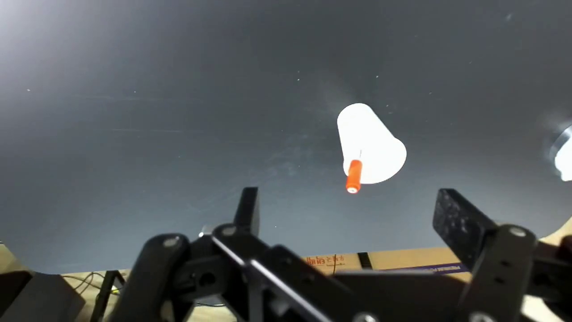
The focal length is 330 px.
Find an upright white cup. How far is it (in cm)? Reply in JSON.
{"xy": [371, 141], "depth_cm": 46.7}
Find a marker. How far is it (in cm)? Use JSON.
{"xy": [354, 175], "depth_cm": 46.5}
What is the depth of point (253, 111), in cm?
52.0
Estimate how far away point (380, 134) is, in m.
0.47
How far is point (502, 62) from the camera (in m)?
0.51
